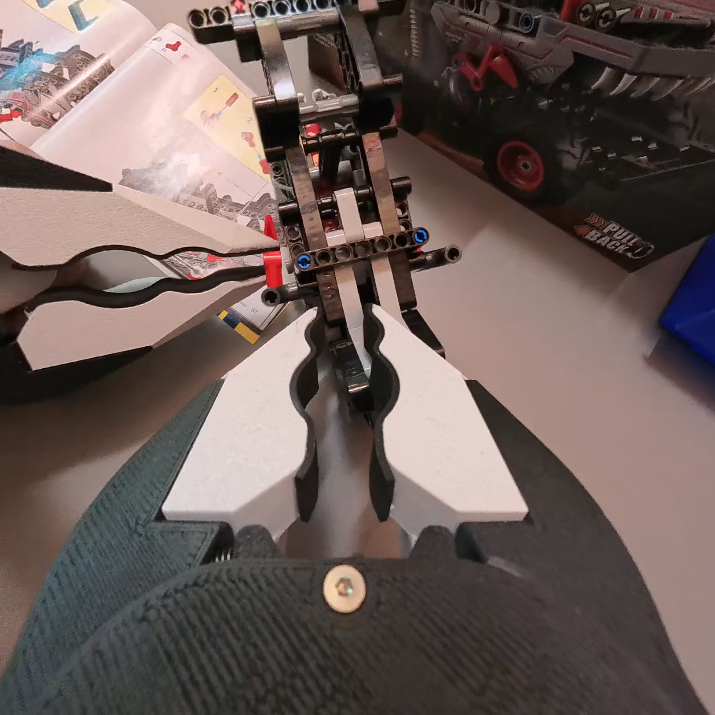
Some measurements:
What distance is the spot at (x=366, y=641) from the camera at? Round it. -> ~5 centimeters
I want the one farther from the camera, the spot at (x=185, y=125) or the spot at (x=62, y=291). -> the spot at (x=185, y=125)
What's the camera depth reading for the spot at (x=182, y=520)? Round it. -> ~6 centimeters
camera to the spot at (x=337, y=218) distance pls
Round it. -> ~15 centimeters
